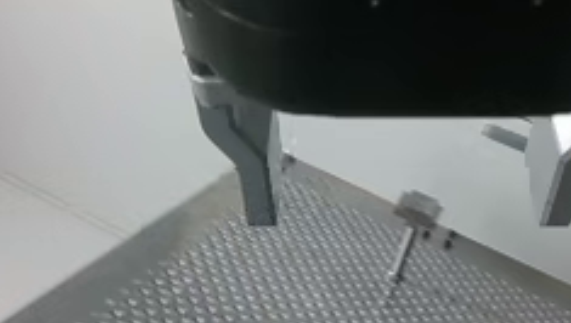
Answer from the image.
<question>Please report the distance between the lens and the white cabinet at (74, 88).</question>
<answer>~174 centimeters</answer>
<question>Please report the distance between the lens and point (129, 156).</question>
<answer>~174 centimeters</answer>
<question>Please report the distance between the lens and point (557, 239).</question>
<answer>~135 centimeters</answer>
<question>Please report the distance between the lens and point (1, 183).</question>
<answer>~194 centimeters</answer>
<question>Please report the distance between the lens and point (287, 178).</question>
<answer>~96 centimeters</answer>
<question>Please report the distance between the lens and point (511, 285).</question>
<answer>~86 centimeters</answer>
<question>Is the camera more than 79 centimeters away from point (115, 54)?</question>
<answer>Yes</answer>
